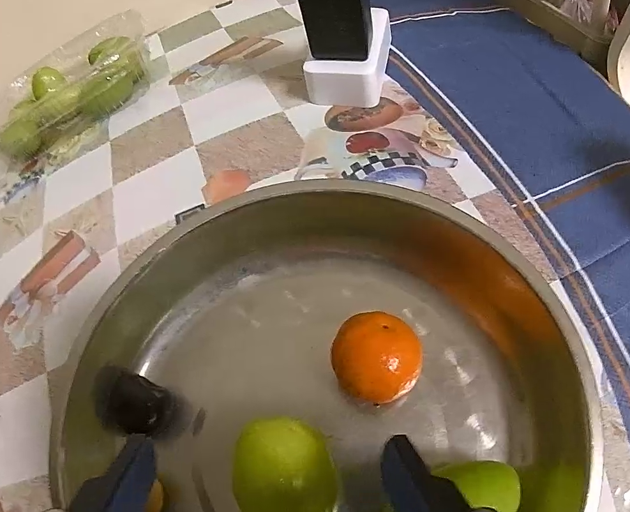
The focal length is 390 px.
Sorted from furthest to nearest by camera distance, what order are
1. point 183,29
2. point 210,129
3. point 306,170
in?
1. point 183,29
2. point 210,129
3. point 306,170

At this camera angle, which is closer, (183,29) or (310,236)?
(310,236)

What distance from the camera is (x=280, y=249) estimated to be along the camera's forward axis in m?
0.194

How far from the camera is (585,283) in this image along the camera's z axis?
17.5cm

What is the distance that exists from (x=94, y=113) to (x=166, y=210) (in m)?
0.162

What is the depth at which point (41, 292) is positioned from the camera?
0.723 feet

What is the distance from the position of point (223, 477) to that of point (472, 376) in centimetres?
12.1

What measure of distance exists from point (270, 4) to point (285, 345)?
1.262ft

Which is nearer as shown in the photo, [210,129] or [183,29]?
[210,129]

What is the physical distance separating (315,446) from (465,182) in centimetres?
16.6

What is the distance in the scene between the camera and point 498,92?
10.08 inches

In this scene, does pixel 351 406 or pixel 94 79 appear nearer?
pixel 351 406

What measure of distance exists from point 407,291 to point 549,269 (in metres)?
0.081

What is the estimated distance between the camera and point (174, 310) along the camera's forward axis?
0.186 m

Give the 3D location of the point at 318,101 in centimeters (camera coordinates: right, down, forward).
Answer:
(0.5, -11.1, 26.4)

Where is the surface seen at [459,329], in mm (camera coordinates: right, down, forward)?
(67, 31, 169)

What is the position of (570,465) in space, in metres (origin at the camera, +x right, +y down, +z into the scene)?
(0.105, 0.074, 0.114)

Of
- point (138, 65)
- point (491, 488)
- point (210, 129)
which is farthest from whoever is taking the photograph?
point (138, 65)

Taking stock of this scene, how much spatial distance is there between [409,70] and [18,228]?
13.31 inches

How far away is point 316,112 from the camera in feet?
0.860

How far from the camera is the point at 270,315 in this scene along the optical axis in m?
0.186

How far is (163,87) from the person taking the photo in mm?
315

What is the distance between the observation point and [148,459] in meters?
0.088
